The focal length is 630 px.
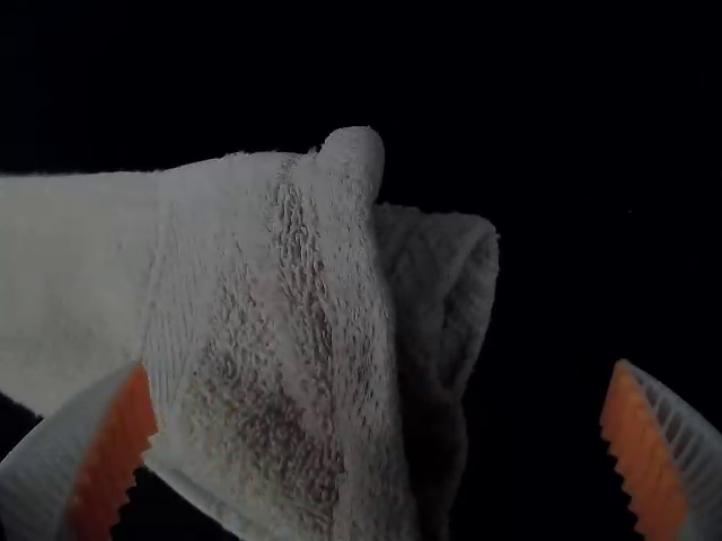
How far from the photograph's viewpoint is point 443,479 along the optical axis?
13.2 cm

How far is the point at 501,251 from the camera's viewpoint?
0.485ft
